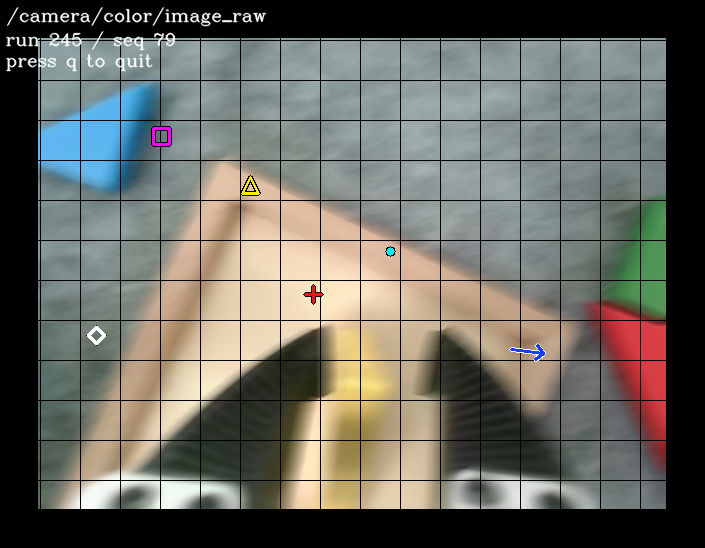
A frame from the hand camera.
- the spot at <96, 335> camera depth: 14.4 centimeters.
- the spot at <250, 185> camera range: 13.8 centimeters.
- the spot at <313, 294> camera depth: 14.5 centimeters.
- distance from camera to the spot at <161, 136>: 14.4 centimeters.
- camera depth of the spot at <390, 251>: 14.2 centimeters.
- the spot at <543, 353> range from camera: 13.8 centimeters.
